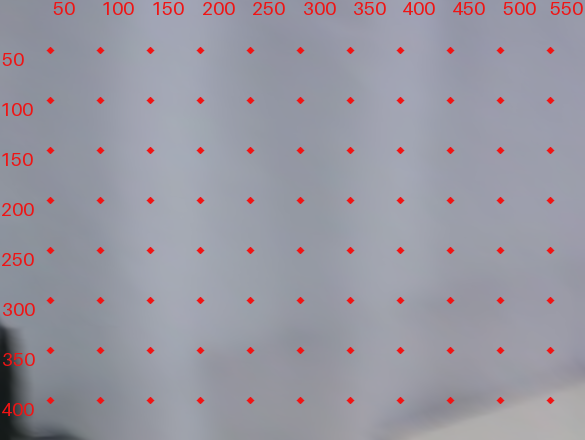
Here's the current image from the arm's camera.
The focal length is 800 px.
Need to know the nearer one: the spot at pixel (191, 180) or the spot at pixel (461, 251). spot at pixel (191, 180)
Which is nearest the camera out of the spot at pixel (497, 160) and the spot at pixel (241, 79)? spot at pixel (241, 79)
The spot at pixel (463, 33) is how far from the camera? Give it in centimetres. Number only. 63
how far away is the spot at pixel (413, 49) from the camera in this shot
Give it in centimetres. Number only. 62
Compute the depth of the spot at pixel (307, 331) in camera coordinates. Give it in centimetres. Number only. 66
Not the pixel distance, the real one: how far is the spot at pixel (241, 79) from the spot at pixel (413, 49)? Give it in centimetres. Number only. 14
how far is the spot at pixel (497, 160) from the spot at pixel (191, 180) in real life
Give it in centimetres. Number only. 27
